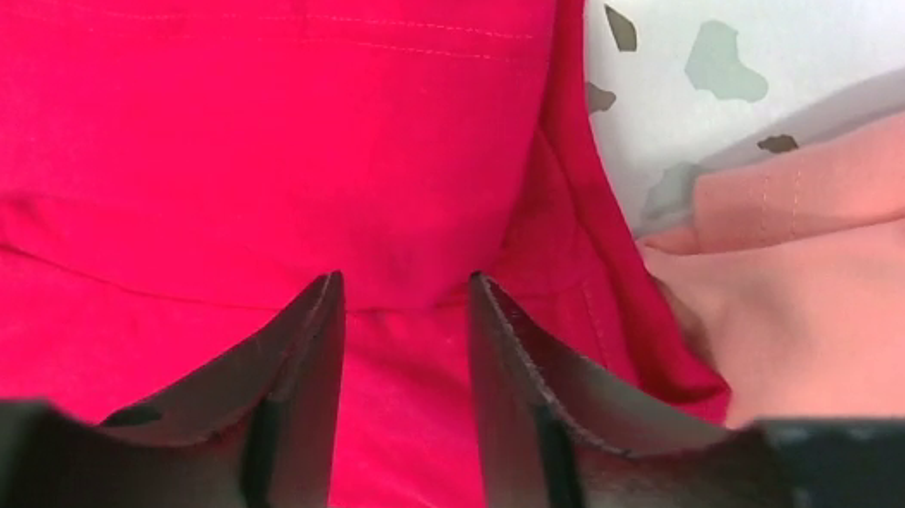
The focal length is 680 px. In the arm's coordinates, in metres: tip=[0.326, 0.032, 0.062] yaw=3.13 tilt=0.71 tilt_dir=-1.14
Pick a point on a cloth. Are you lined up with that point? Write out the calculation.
Cloth: pixel (802, 278)
Where the gripper would land if it went straight down: (455, 242)
Error right in the picture ≈ 0.081 m
Error up in the picture ≈ 0.007 m (measured in the arm's xy plane; from this camera angle, the point appears below the landing spot)
Picture right, in the arm's axes = (cos(yaw), sin(yaw)) = (cos(3.13), sin(3.13)) = (-1.000, 0.012)
Picture up, in the arm's axes = (-sin(yaw), cos(yaw)) = (-0.012, -1.000)
Move = error right × picture right + error up × picture up = 0.081 × (-1.000, 0.012) + 0.007 × (-0.012, -1.000) = (-0.081, -0.006) m
Goal = tip + move = (0.326, 0.032) + (-0.081, -0.006) = (0.245, 0.026) m
Length of the move = √((-0.081)² + (-0.006)²) = 0.081 m
Lined up (within 0.02 m)? 0.081 ≥ 0.02, so no
